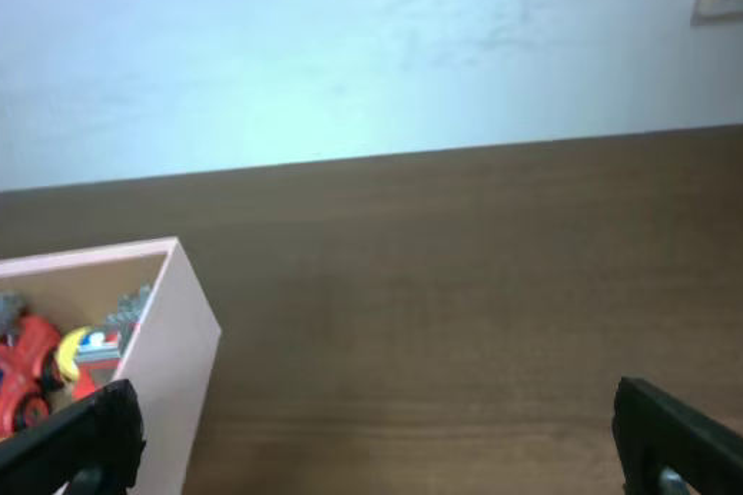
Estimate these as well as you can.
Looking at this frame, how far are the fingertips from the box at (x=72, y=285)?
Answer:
34.4 centimetres.
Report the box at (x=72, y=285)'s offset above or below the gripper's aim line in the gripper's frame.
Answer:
Down 11.1 centimetres.
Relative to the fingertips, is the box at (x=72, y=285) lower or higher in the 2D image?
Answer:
Higher.
